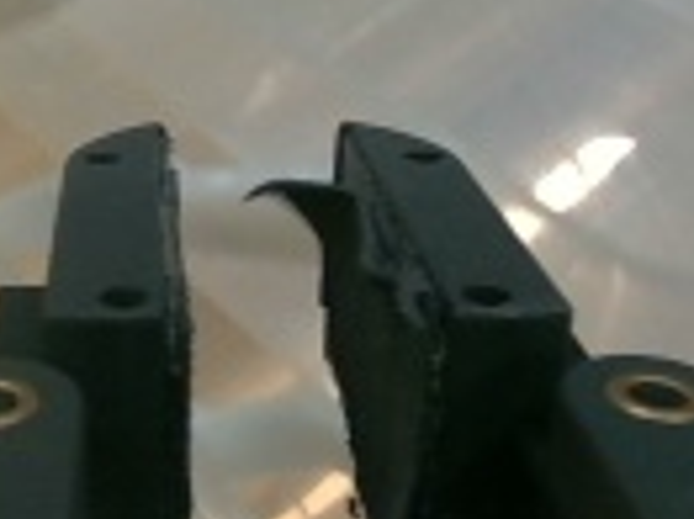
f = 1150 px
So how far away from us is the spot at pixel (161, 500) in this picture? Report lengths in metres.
0.086
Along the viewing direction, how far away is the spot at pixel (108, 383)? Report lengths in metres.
0.083
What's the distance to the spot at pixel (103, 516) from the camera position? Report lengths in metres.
0.085
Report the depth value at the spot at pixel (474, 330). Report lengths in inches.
3.2
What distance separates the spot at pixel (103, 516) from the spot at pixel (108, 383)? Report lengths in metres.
0.011
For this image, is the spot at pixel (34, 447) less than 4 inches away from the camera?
yes
